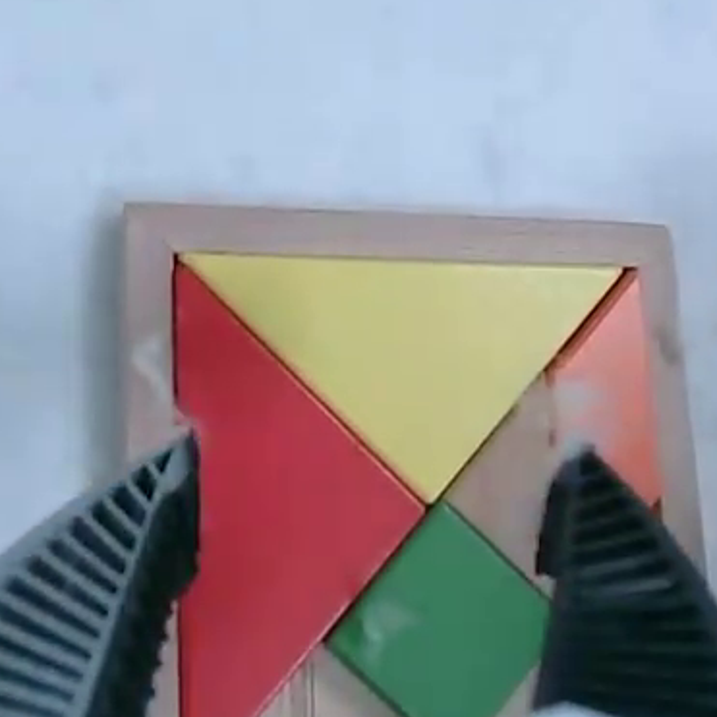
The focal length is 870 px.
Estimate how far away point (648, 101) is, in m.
0.202
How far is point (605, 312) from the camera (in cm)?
17.8
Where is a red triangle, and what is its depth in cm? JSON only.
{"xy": [306, 513], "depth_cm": 15.9}
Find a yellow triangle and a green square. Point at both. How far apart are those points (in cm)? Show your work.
Yellow triangle: at (422, 352), depth ≈ 16.8 cm
Green square: at (443, 636), depth ≈ 16.1 cm
Offset in the image plane ≈ 5.2 cm
Depth offset = 16.8 − 16.1 = 0.7 cm
Distance = √(offset in the image plane² + depth offset²) = √(5.2² + 0.7²) = 5.2 cm
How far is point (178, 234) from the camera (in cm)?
16.3
